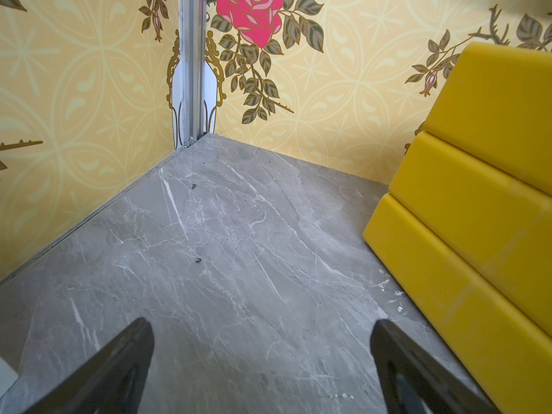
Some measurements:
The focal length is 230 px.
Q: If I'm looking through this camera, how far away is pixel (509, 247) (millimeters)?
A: 198 millimeters.
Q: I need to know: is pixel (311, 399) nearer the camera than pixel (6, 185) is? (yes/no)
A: Yes.
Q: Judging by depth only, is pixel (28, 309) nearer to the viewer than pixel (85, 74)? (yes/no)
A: Yes.
